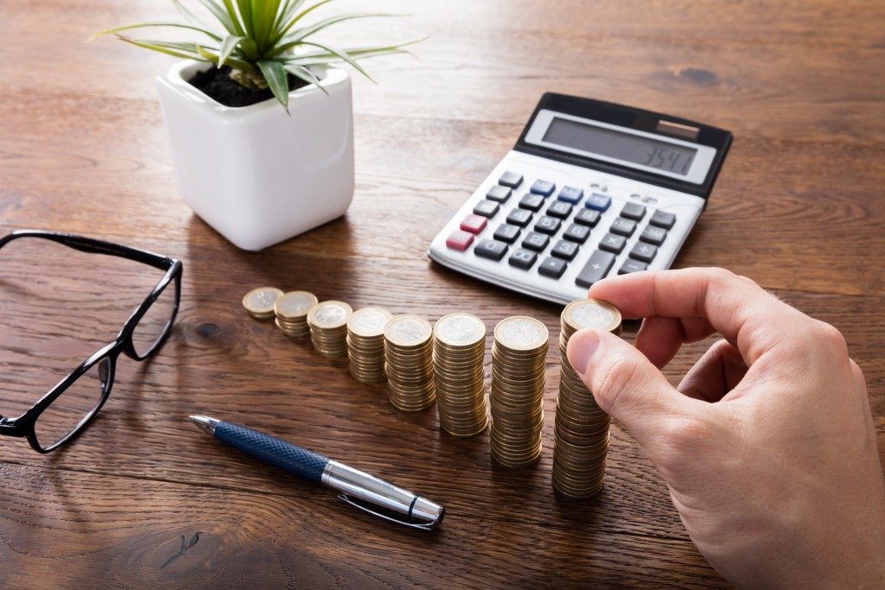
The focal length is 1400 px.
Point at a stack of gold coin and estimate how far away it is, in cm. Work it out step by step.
Location: (582, 409)
Endpoints: (576, 497), (587, 299)
Span in pixels = √((587 - 576)² + (497 - 299)²) = 198 px
True span ≈ 8.9 cm
Distance from the camera = focal length × true span / span in pixels = 1400 × 8.9 / 198 = 62.9 cm
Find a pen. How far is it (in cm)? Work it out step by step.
Location: (330, 474)
Endpoints: (192, 415), (440, 522)
Span in pixels = √((440 - 192)² + (522 - 415)²) = 270 px
True span ≈ 12.4 cm
Distance from the camera = focal length × true span / span in pixels = 1400 × 12.4 / 270 = 64.3 cm
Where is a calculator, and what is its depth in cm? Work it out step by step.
Location: (584, 199)
Endpoints: (436, 260), (730, 136)
Span in pixels = √((730 - 436)² + (260 - 136)²) = 319 px
True span ≈ 18.5 cm
Distance from the camera = focal length × true span / span in pixels = 1400 × 18.5 / 319 = 81.2 cm
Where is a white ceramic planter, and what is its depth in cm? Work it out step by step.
Location: (261, 156)
Endpoints: (169, 137), (352, 176)
Span in pixels = √((352 - 169)² + (176 - 137)²) = 187 px
True span ≈ 10.2 cm
Distance from the camera = focal length × true span / span in pixels = 1400 × 10.2 / 187 = 76.4 cm
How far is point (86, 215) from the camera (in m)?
0.834
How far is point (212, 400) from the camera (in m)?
0.698
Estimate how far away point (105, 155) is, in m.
0.894
